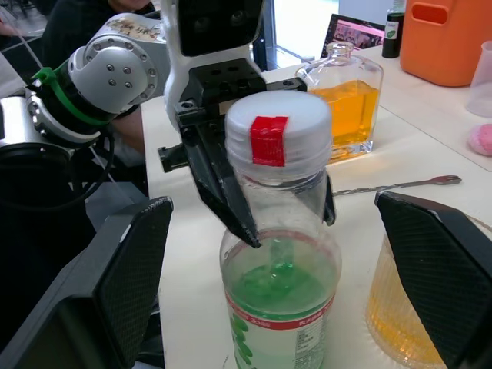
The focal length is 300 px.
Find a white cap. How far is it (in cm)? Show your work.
Pixel: (296, 146)
Edges: (226, 136), (330, 136)
Span in the image = 330 - 226 = 104 px
Actual span: about 3.3 cm
Depth = focal length * actual span / span in the image = 300 * 3.3 / 104 = 9.5 cm
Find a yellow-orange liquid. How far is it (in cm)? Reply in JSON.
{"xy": [352, 100], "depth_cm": 35.2}
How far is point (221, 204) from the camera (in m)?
0.12
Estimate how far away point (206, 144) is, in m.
0.15
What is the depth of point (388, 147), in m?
0.41
